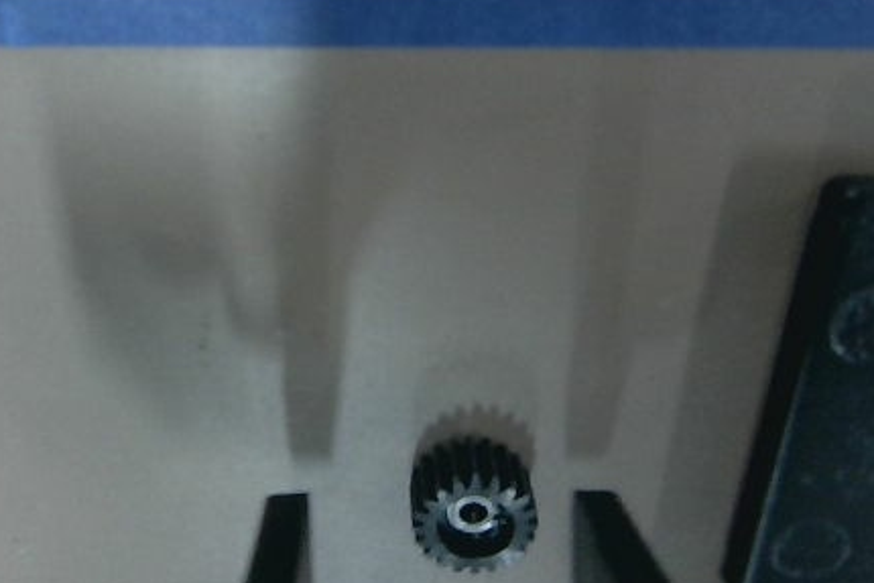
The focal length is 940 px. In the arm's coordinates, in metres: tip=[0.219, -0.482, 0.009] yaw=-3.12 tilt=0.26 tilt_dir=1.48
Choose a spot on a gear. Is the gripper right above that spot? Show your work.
Gear: at (472, 494)
Where the gripper would land: (439, 528)
Gap right in the picture ≈ 0.006 m
Gap up in the picture ≈ 0.007 m
Picture right, in the arm's axes = (cos(yaw), sin(yaw)) = (cos(-3.12), sin(-3.12)) = (-1.000, -0.022)
Picture up, in the arm's axes = (-sin(yaw), cos(yaw)) = (0.022, -1.000)
Move = gap right · picture right + gap up · picture up = 0.006 · (-1.000, -0.022) + 0.007 · (0.022, -1.000) = (-0.006, -0.007) m
Target = tip + move = (0.219, -0.482) + (-0.006, -0.007) = (0.213, -0.489) m
Length of the move = √((-0.006)² + (-0.007)²) = 0.009 m
Lined up (within 0.02 m)? 0.009 < 0.02, so yes
